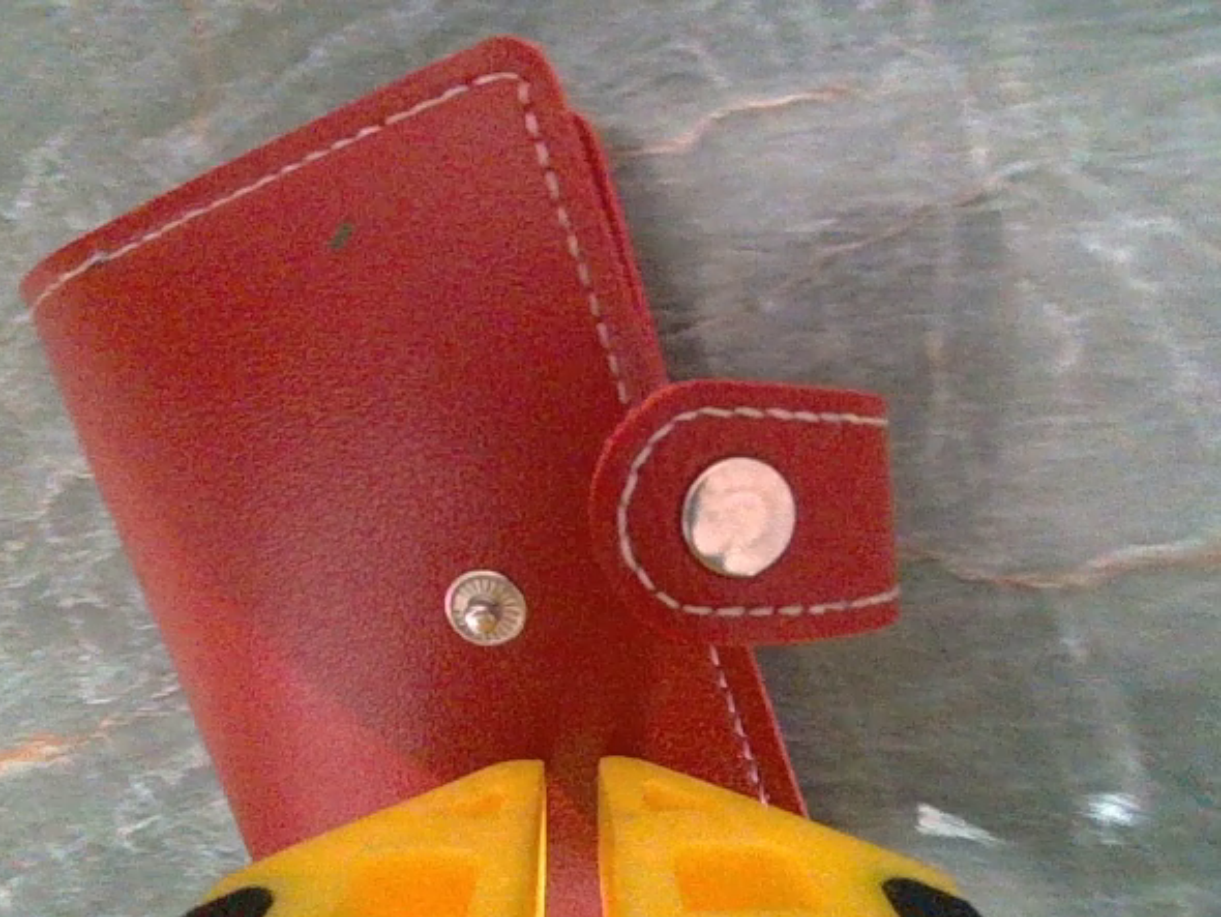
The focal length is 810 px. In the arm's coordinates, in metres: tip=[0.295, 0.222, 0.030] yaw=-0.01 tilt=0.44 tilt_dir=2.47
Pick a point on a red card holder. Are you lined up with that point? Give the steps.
Red card holder: pixel (359, 367)
Spot straight below the gripper: (570, 794)
Offset right in the picture ≈ -0.019 m
Offset up in the picture ≈ 0.049 m
Picture right, in the arm's axes = (cos(yaw), sin(yaw)) = (cos(-0.01), sin(-0.01)) = (1.000, -0.010)
Picture up, in the arm's axes = (-sin(yaw), cos(yaw)) = (0.010, 1.000)
Move = offset right * picture right + offset up * picture up = -0.019 * (1.000, -0.010) + 0.049 * (0.010, 1.000) = (-0.019, 0.049) m
New position = tip + move = (0.295, 0.222) + (-0.019, 0.049) = (0.276, 0.271) m
Length of the move = sqrt((-0.019)^2 + 0.049^2) = 0.053 m
Lined up (within 0.02 m)? 0.053 >= 0.02, so no
